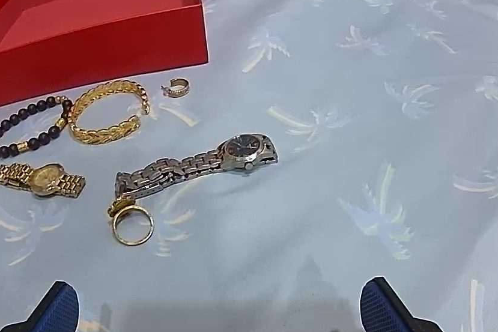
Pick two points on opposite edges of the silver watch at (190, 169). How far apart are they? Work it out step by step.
Real size ≈ 8.7 cm
Endpoints: (115, 193), (273, 144)
Apparent size = √((273 - 115)² + (193 - 144)²) = 165 px
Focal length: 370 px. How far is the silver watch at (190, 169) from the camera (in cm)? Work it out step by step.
Distance from the camera = focal length · real size / apparent size = 370 · 8.7 / 165 = 19.5 cm
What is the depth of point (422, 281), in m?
0.141
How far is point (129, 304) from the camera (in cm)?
14.9
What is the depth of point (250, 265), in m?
0.157
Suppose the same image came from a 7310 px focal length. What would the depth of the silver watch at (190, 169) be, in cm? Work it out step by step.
Distance from the camera = focal length · real size / apparent size = 7310 · 8.7 / 165 = 385.4 cm
